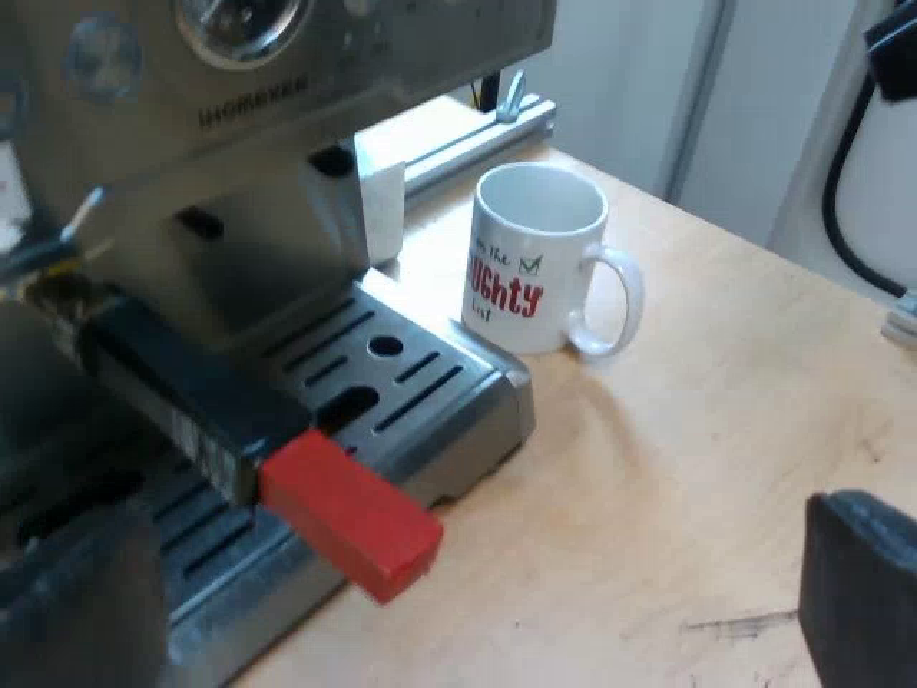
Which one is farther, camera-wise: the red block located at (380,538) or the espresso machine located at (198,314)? The espresso machine, by depth.
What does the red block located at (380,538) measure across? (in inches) Probably around 0.9 in.
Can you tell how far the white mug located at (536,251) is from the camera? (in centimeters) Somewhere near 50.0 cm.
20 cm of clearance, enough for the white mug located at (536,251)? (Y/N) Y
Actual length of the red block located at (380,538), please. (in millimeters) Probably 47 mm.
